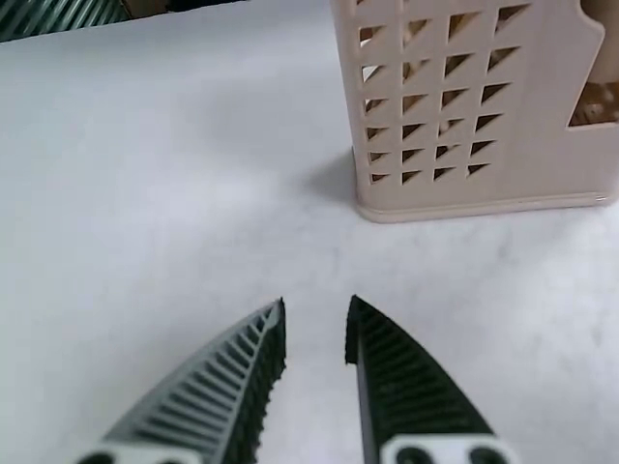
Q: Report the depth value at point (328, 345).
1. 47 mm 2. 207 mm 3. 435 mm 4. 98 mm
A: 2
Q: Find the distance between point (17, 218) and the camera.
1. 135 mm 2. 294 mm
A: 2
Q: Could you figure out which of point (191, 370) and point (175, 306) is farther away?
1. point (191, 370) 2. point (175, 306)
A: 2
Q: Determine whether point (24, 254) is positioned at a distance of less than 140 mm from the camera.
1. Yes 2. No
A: 2
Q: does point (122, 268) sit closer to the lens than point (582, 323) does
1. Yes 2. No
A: 2
